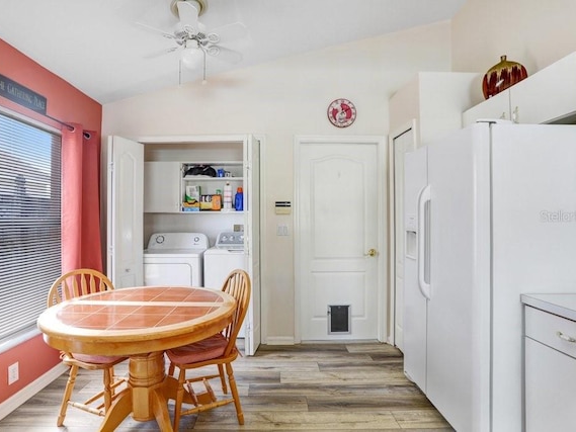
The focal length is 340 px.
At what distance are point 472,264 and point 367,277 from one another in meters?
1.74

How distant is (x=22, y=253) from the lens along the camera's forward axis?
2.31 metres

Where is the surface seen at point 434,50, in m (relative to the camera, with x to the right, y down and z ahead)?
(1.42, -1.61, 3.30)

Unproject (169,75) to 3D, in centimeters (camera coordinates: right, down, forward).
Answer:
(-108, -128, 301)

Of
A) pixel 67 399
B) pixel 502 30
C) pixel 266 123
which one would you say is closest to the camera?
pixel 67 399

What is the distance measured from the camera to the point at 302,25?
2.74m

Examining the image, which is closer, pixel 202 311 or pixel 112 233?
pixel 202 311

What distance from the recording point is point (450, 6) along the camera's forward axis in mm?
3014

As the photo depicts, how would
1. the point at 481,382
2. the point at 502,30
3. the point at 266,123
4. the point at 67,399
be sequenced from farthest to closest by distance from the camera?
the point at 266,123
the point at 502,30
the point at 67,399
the point at 481,382

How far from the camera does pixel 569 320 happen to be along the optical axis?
4.64ft

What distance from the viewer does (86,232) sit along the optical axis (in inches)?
111

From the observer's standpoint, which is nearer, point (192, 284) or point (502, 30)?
point (502, 30)

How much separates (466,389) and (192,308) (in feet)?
4.91

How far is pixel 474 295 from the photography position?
167 cm

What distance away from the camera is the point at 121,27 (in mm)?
2175

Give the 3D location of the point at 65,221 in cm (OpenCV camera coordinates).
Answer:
(-177, 4, 260)

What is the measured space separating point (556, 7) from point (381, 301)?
101 inches

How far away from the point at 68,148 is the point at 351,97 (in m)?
2.56

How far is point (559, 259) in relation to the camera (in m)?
1.67

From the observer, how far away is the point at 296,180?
328cm

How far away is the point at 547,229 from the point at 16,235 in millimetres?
3185

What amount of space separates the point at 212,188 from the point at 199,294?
1.85m

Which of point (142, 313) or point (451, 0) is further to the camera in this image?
point (451, 0)
